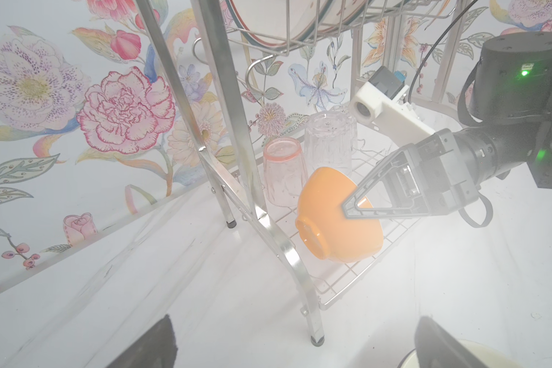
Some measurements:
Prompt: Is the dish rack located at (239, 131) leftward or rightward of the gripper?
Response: Left

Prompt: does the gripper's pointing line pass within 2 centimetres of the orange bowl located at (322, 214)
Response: No

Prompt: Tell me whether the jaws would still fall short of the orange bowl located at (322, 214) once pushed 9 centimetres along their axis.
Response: Yes

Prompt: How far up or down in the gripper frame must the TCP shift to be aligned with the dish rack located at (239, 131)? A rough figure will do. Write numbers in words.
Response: Up: four centimetres

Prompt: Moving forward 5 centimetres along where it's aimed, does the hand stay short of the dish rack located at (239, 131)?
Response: Yes

